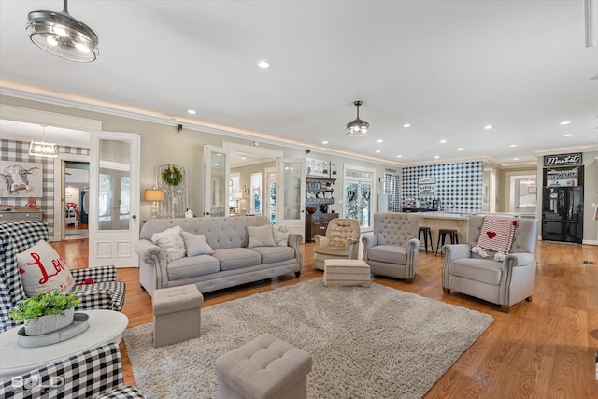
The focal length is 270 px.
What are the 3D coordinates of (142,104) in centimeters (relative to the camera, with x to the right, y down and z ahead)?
(-264, -161, 454)

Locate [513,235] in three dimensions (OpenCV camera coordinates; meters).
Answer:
(2.82, 0.48, 3.54)

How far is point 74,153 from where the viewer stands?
7.54 m

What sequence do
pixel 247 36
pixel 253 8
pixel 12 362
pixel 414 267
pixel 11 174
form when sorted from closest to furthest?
pixel 12 362 < pixel 253 8 < pixel 247 36 < pixel 414 267 < pixel 11 174

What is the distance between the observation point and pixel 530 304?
10.9 ft

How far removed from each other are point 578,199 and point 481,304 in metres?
7.47

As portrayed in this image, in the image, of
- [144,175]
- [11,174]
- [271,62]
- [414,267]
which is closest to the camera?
[271,62]

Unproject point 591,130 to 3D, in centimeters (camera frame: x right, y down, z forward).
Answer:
(628, -148, 577)

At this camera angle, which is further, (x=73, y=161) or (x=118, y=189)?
(x=73, y=161)

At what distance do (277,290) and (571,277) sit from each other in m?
4.84

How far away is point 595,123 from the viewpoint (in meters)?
5.23

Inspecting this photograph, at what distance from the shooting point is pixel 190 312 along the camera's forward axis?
92.5 inches

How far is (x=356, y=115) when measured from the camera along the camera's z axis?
497cm

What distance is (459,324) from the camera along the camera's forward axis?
271 cm

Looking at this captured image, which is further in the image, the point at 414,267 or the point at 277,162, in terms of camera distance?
the point at 277,162

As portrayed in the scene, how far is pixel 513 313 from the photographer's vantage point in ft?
10.0

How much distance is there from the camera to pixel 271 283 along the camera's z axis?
3994mm

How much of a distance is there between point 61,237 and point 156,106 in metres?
5.58

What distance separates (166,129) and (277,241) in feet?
10.5

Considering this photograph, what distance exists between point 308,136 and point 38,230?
550 cm

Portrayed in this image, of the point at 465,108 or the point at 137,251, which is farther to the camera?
the point at 465,108

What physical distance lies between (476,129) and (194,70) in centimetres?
566

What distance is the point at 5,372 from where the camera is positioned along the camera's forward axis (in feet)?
3.92
